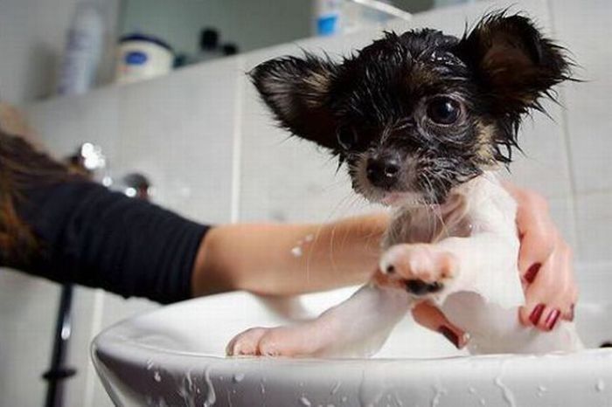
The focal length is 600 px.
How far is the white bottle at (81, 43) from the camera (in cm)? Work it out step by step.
Edge pixels: (92, 1), (74, 94)
Physical span ≈ 14.7 cm
Span in the image = √((92 - 74)² + (94 - 1)²) = 95 px
Depth = focal length · physical span / span in the image = 600 · 14.7 / 95 = 92.8 cm
